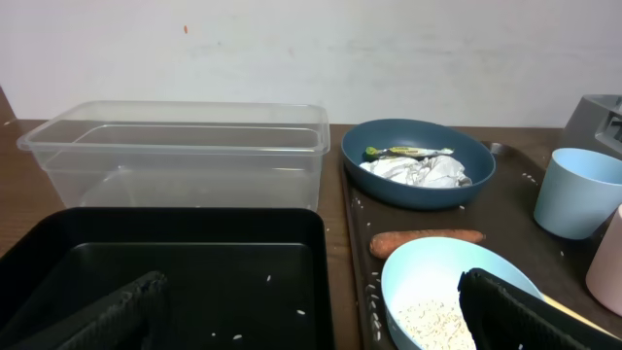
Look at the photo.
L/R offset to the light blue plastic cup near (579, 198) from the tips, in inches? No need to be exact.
Right 11 inches
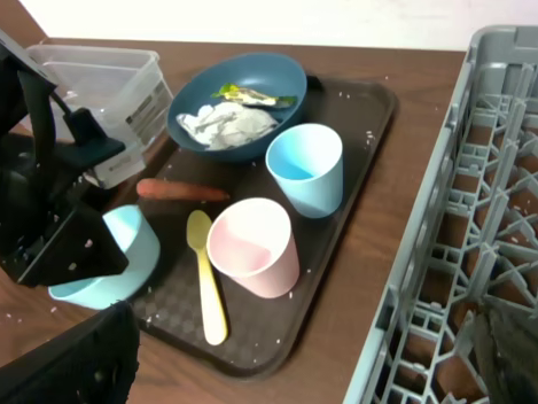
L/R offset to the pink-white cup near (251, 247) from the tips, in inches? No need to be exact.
Left 2 inches
